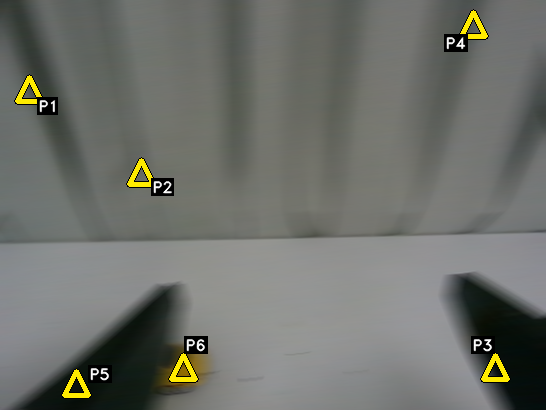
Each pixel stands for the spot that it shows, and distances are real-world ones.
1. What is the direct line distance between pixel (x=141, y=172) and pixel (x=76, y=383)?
approximately 446 mm
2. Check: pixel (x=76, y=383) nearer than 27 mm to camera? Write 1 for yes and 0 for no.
0
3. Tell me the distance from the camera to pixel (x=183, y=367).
approximately 326 mm
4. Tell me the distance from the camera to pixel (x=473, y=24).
approximately 362 mm
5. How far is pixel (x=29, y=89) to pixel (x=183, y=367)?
approximately 374 mm
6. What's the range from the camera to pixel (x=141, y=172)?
approximately 480 mm
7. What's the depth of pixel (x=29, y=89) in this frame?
approximately 409 mm
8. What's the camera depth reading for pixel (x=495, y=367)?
approximately 80 mm
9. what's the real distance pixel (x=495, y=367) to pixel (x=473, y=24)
approximately 402 mm
